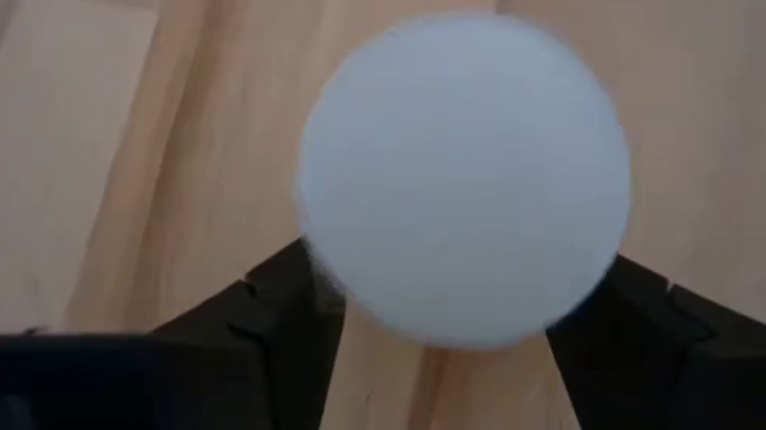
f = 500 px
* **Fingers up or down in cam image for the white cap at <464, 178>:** Up
